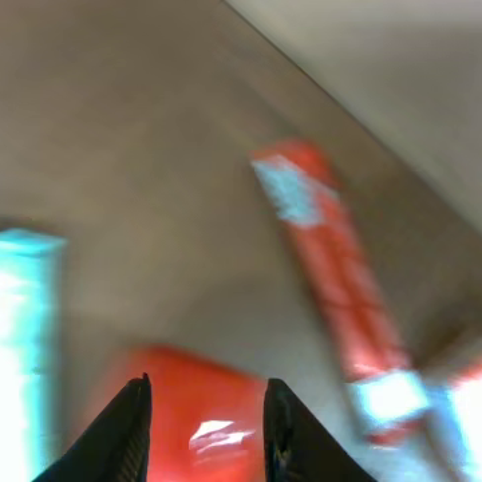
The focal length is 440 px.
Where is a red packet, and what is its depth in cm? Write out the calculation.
Location: (289, 166)
Edge pixels: (281, 143), (404, 433)
Size in pixels = √((404 − 281)² + (433 − 143)²) = 315 px
Real size ≈ 16.6 cm
Depth = focal length × real size ÷ size in pixels = 440 × 16.6 ÷ 315 = 23.2 cm
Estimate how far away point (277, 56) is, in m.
0.26
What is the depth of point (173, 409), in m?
0.20
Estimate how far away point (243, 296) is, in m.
0.22
